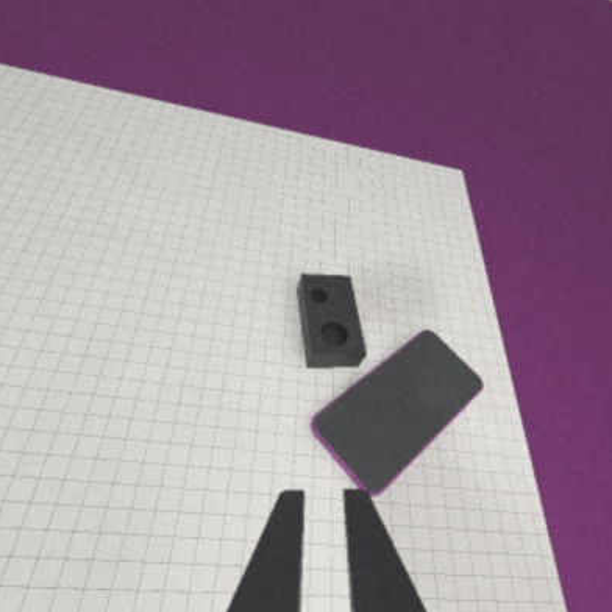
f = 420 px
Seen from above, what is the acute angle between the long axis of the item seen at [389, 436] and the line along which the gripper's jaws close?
41°
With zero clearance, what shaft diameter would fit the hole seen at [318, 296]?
15 millimetres
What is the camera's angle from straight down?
37°
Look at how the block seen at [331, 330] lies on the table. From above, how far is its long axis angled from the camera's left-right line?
83°
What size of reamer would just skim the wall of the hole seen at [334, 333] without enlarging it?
24 millimetres
